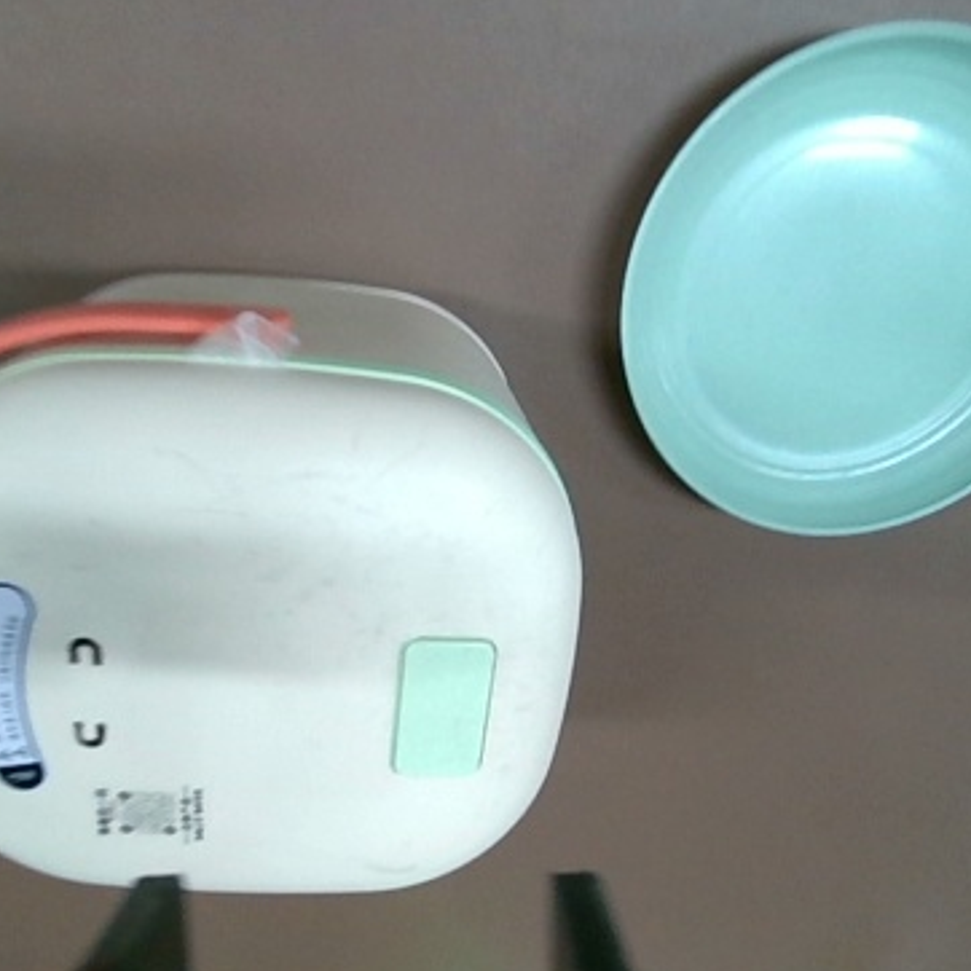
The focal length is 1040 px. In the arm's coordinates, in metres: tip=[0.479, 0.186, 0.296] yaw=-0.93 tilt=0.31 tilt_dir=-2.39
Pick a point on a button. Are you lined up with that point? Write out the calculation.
Button: at (443, 706)
Where the gripper would land: (384, 556)
Gap right in the picture ~ 0.014 m
Gap up in the picture ~ -0.045 m
Picture right, in the arm's axes = (cos(yaw), sin(yaw)) = (cos(-0.93), sin(-0.93)) = (0.598, -0.802)
Picture up, in the arm's axes = (-sin(yaw), cos(yaw)) = (0.802, 0.598)
Move = gap right * picture right + gap up * picture up = 0.014 * (0.598, -0.802) + (-0.045) * (0.802, 0.598) = (-0.028, -0.038) m
New position = tip + move = (0.479, 0.186) + (-0.028, -0.038) = (0.451, 0.148) m
Distance to move = sqrt((-0.028)**2 + (-0.038)**2) = 0.047 m
Lined up (within 0.02 m)? 0.047 >= 0.02, so no
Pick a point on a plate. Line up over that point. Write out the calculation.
Plate: at (881, 274)
Where the gripper would land: (384, 556)
Gap right in the picture ~ 0.201 m
Gap up in the picture ~ 0.030 m
Picture right, in the arm's axes = (cos(yaw), sin(yaw)) = (cos(-0.93), sin(-0.93)) = (0.598, -0.802)
Picture up, in the arm's axes = (-sin(yaw), cos(yaw)) = (0.802, 0.598)
Move = gap right * picture right + gap up * picture up = 0.201 * (0.598, -0.802) + 0.030 * (0.802, 0.598) = (0.144, -0.143) m
New position = tip + move = (0.479, 0.186) + (0.144, -0.143) = (0.623, 0.043) m
Distance to move = sqrt(0.144**2 + (-0.143)**2) = 0.203 m
Lined up to begin with (within 0.02 m)? 0.203 >= 0.02, so no
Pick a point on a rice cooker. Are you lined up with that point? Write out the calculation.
Rice cooker: at (213, 615)
Where the gripper would land: (384, 556)
Gap right in the picture ~ -0.044 m
Gap up in the picture ~ -0.014 m
Picture right, in the arm's axes = (cos(yaw), sin(yaw)) = (cos(-0.93), sin(-0.93)) = (0.598, -0.802)
Picture up, in the arm's axes = (-sin(yaw), cos(yaw)) = (0.802, 0.598)
Move = gap right * picture right + gap up * picture up = -0.044 * (0.598, -0.802) + (-0.014) * (0.802, 0.598) = (-0.038, 0.027) m
New position = tip + move = (0.479, 0.186) + (-0.038, 0.027) = (0.441, 0.213) m
Distance to move = sqrt((-0.038)**2 + 0.027**2) = 0.047 m
Lined up (within 0.02 m)? 0.047 >= 0.02, so no
